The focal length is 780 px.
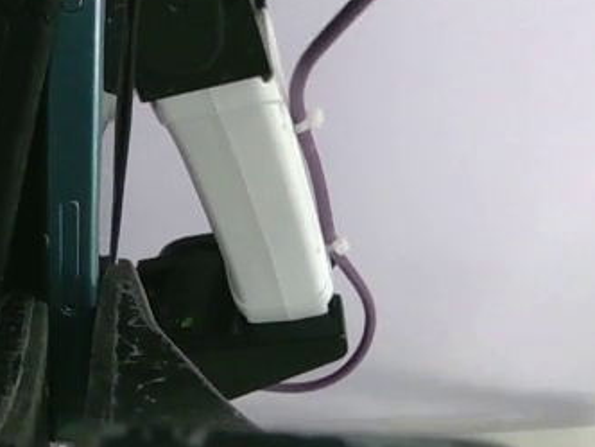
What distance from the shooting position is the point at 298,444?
3.5cm

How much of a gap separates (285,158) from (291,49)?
0.449 metres

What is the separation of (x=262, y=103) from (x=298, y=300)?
13.5 cm

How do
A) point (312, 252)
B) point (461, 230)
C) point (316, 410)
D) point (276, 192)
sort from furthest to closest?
point (316, 410) → point (461, 230) → point (312, 252) → point (276, 192)

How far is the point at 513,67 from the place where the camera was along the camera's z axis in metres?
0.860

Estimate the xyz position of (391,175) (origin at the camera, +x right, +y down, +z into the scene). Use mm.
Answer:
(97, -53, 880)

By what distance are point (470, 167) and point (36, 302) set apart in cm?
81.6

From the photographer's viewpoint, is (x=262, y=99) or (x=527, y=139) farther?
(x=527, y=139)

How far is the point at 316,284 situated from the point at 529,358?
2.098 ft

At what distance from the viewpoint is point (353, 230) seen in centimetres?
89.9

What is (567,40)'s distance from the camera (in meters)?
0.860

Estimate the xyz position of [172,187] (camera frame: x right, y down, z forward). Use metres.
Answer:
(-0.133, -0.038, 0.823)

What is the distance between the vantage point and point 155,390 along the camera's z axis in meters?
0.083

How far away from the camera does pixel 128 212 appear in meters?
0.826

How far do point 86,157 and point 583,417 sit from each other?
3.444ft

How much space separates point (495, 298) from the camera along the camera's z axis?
0.963 metres

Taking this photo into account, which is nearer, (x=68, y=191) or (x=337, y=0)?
(x=68, y=191)

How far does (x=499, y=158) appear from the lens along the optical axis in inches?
35.26

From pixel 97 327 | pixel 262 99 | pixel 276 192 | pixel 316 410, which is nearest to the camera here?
pixel 97 327

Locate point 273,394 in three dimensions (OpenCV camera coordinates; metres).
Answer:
(-0.032, 0.204, 0.962)

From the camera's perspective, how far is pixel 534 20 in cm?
84.5

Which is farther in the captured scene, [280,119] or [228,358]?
[228,358]

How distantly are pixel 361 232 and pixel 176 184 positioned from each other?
0.217 meters
